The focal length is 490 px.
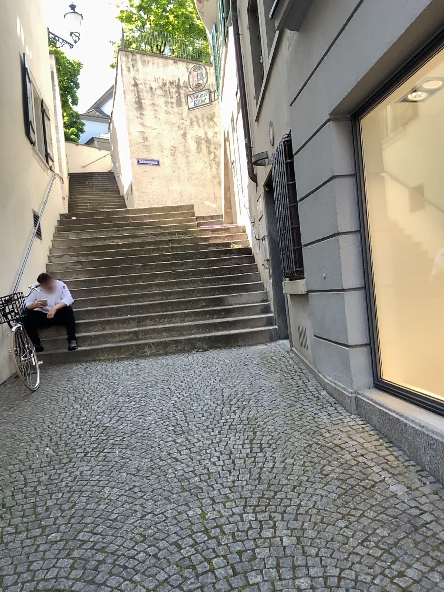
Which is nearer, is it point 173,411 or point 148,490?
point 148,490

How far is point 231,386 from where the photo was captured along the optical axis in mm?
4594

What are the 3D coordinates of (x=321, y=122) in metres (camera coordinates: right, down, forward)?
(0.71, -1.24, 3.58)

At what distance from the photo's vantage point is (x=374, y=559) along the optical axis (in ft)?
6.29

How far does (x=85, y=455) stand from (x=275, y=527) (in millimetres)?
1526

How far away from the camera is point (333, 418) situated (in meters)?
3.45

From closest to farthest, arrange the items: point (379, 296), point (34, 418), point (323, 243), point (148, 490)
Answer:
point (148, 490)
point (379, 296)
point (323, 243)
point (34, 418)

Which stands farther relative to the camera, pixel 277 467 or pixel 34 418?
pixel 34 418

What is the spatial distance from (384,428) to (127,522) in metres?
1.62

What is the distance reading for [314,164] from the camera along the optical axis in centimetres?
386

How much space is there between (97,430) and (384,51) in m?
3.11

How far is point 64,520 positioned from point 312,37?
356cm

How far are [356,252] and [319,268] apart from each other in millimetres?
490

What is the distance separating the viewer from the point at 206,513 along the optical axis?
2369 millimetres

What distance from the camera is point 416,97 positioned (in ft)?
11.4

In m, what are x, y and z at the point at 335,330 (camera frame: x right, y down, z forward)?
(0.86, 0.28, 3.80)

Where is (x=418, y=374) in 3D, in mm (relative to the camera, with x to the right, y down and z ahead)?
(1407, 578, 3555)

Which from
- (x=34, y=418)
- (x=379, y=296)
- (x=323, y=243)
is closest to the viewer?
(x=379, y=296)

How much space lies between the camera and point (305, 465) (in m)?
2.78

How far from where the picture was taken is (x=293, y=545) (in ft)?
6.75

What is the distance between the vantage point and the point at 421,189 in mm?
3580

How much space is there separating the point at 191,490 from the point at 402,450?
1205mm
